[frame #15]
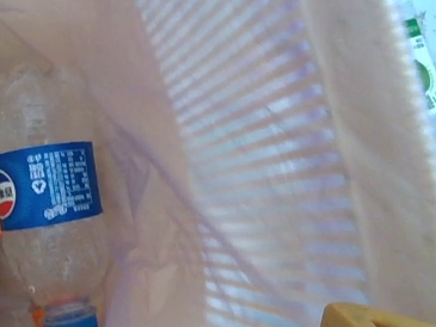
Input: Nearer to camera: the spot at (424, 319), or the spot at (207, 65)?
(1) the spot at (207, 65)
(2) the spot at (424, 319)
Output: (2)
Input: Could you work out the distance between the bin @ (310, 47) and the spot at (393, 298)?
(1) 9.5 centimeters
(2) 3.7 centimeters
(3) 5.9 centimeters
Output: (3)
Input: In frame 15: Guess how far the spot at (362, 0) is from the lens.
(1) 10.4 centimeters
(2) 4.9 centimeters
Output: (1)
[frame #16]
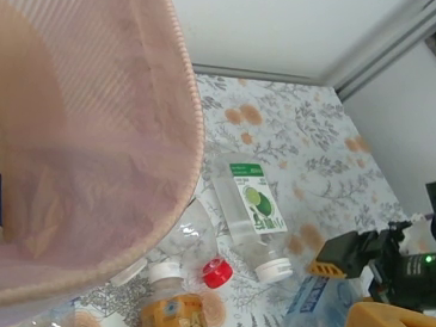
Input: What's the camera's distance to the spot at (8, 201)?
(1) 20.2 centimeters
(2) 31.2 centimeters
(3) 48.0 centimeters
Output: (2)
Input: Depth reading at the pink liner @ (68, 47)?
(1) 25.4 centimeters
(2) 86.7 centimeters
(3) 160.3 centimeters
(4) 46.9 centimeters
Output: (1)
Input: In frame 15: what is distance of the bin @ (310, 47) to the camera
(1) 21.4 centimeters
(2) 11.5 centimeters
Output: (2)
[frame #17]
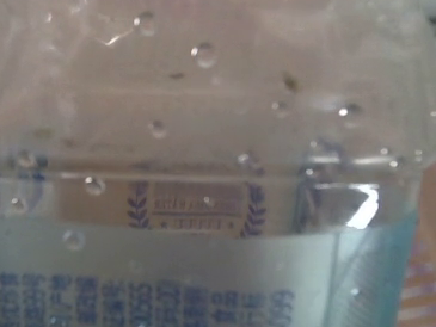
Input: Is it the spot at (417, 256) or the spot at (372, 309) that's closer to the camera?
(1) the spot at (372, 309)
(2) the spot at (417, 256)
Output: (1)
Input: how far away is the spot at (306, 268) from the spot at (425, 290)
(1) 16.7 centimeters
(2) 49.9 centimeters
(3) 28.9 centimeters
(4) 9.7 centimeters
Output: (4)
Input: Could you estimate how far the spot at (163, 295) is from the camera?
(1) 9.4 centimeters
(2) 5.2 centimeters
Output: (2)
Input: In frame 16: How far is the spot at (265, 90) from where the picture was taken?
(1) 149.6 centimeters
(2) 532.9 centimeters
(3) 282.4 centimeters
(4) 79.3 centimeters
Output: (4)
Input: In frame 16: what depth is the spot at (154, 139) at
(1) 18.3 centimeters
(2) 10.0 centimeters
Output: (1)
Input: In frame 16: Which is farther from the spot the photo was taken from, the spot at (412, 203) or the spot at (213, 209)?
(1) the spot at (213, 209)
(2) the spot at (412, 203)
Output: (2)
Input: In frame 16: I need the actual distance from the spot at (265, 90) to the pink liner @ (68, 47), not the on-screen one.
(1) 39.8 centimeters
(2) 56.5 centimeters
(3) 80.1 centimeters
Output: (2)
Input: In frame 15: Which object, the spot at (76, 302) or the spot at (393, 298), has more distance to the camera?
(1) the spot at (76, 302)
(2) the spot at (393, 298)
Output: (1)
